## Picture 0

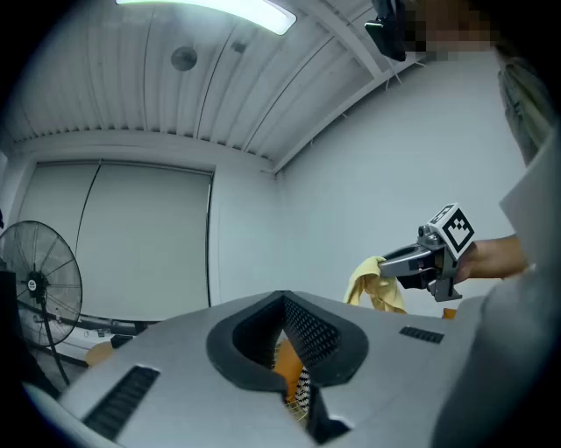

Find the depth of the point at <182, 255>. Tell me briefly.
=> 1.34 meters from the camera.
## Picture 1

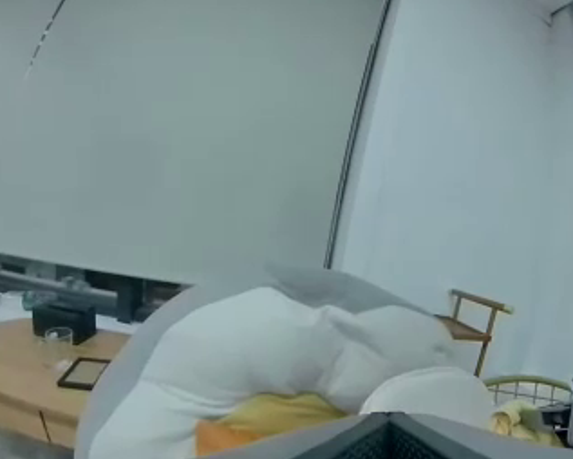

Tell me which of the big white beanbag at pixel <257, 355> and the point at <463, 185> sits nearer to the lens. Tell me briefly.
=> That's the big white beanbag at pixel <257, 355>.
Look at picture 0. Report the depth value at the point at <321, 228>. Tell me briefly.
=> The point at <321, 228> sits about 1.52 meters away.
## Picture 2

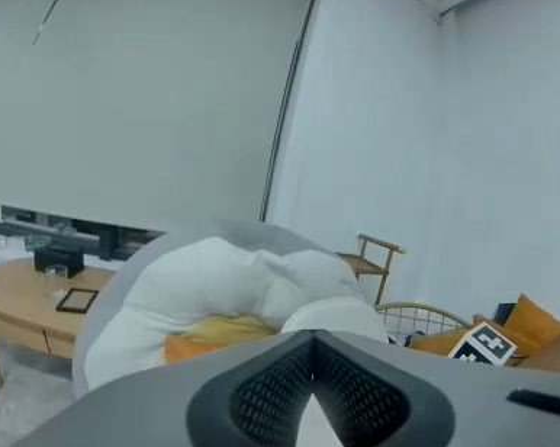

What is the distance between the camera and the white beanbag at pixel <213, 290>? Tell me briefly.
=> 0.47 meters from the camera.
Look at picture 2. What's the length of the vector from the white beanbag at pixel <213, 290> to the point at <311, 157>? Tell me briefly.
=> My estimate is 0.86 meters.
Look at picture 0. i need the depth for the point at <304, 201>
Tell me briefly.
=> I'd estimate 1.76 meters.
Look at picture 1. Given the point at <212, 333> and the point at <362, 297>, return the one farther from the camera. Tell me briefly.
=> the point at <362, 297>
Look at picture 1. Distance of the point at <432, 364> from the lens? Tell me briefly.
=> Approximately 0.40 meters.
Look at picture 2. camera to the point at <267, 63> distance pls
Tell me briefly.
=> About 1.13 meters.
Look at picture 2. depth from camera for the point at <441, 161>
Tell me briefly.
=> Roughly 1.22 meters from the viewpoint.
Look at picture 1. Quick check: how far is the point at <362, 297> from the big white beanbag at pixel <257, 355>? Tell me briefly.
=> Straight line: 0.23 meters.
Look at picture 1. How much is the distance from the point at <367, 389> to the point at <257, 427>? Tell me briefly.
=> Somewhere around 0.20 meters.
